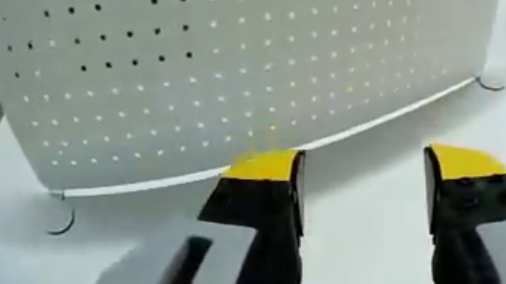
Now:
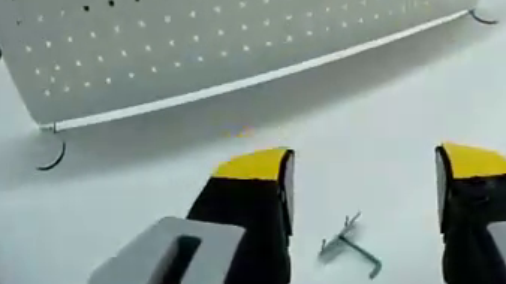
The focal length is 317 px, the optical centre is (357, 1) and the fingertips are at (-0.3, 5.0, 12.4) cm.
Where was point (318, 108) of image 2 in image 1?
[321, 194]
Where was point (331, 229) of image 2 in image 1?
out of view
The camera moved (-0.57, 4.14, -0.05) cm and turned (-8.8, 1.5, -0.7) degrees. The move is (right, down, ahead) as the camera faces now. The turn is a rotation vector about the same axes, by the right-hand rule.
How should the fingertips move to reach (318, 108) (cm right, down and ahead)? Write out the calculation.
In image 1: (321, 194)
Lens distortion: too large to triangulate
Depth by eye ≈ 31.8 cm
Right of the camera ≈ -4.2 cm
Down from the camera ≈ 11.2 cm
Offset = (right, down, depth) - fingertips = (-4.2, 11.2, 31.8) - (-0.3, 5.0, 12.4) = (-3.9, 6.2, 19.4) cm
Is that point where the fingertips would close? no
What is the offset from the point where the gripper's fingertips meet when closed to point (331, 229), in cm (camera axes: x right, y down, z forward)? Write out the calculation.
In image 1: out of view, so can't triangulate
Depth by eye ≈ 18.9 cm
Right of the camera ≈ -2.0 cm
Down from the camera ≈ 16.9 cm
Offset = (right, down, depth) - fingertips = (-2.0, 16.9, 18.9) - (-0.3, 5.0, 12.4) = (-1.7, 11.9, 6.5) cm
Is that point where the fingertips would close? no
